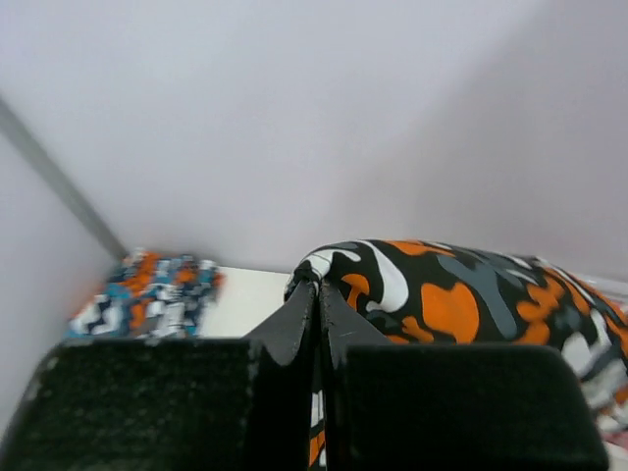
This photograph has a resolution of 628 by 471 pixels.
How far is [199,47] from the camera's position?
20.42 inches

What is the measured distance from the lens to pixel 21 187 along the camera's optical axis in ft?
2.479

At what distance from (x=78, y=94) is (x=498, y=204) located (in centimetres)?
69.9

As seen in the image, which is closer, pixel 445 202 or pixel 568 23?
pixel 568 23

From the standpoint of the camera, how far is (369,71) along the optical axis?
485mm

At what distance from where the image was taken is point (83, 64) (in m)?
0.588

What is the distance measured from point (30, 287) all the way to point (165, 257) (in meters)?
0.270

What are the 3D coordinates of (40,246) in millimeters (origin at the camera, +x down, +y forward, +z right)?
(21, 805, -569)

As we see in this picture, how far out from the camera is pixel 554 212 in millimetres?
574

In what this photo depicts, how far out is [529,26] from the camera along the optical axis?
0.406 m

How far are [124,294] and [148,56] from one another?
0.549 metres

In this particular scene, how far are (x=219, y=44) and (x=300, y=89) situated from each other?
12.1 cm

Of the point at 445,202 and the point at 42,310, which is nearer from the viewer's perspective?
the point at 445,202

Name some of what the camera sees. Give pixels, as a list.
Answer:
- orange-black-white camouflage shorts [461, 295]

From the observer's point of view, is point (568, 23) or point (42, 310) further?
point (42, 310)

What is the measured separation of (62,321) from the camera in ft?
2.858

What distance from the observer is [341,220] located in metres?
0.704

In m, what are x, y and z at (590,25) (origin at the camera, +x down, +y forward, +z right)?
(-0.218, 0.392, 0.285)
